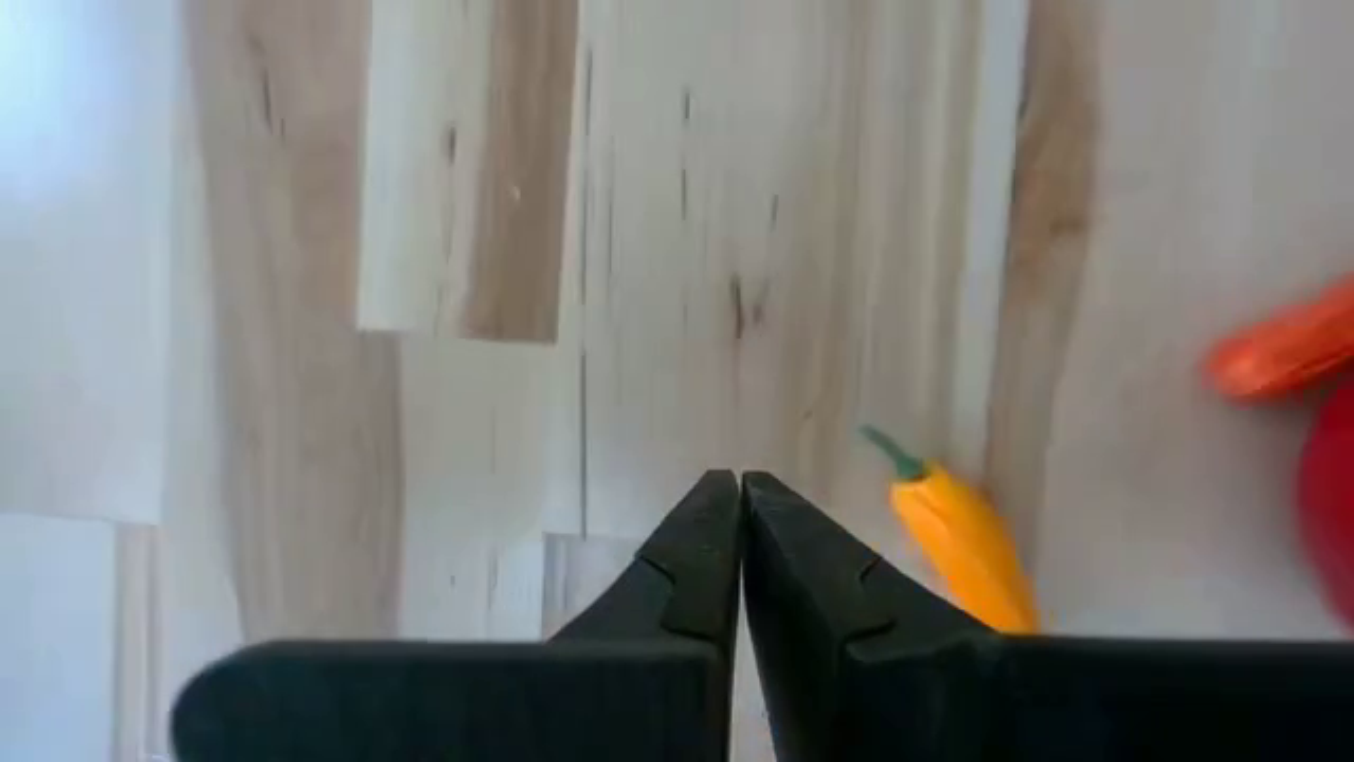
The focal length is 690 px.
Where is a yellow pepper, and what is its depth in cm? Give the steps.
Position in the image: (953, 521)
Opposite edges: (922, 548), (987, 503)
Size in pixels = sqrt((987 - 922)^2 + (548 - 503)^2) = 79 px
Actual size: about 1.5 cm
Distance = focal length * actual size / size in pixels = 690 * 1.5 / 79 = 13.1 cm
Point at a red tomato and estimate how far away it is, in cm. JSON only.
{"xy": [1323, 490], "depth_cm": 11.0}
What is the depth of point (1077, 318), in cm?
13.3
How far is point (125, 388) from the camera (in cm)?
15.0
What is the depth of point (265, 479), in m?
0.15
